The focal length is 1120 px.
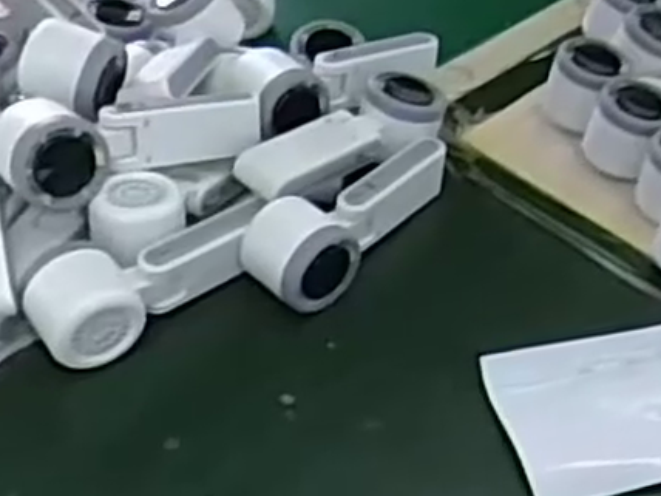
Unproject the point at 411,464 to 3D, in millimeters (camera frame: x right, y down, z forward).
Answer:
(44, 118, 616)

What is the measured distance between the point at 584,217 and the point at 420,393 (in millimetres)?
222

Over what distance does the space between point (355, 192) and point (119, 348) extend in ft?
0.59

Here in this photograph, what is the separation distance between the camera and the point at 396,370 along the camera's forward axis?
66.9 cm

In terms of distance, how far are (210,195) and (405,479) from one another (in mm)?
239

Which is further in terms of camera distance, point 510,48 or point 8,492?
point 510,48

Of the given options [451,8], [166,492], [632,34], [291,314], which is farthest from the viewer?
[451,8]

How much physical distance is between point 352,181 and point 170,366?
17.5cm

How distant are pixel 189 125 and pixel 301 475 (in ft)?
0.79

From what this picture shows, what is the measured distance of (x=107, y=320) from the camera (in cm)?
65.1

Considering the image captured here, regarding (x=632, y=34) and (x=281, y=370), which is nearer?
(x=281, y=370)

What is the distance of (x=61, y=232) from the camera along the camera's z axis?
28.52 inches

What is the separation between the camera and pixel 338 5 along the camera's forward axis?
119.1cm

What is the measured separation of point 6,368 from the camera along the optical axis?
0.68 metres

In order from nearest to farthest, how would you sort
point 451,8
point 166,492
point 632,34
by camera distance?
point 166,492 < point 632,34 < point 451,8

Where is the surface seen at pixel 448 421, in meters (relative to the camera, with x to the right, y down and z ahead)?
(0.068, 0.099, 0.642)

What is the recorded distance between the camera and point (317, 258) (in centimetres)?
68.2

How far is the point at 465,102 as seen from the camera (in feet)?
2.83

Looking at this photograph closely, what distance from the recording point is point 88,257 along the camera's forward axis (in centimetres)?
67.8

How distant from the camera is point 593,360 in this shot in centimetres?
68.8

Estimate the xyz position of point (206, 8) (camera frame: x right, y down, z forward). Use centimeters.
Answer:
(-9.1, -17.5, 82.7)

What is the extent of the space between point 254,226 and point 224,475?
6.23 inches

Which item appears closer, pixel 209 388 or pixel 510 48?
pixel 209 388
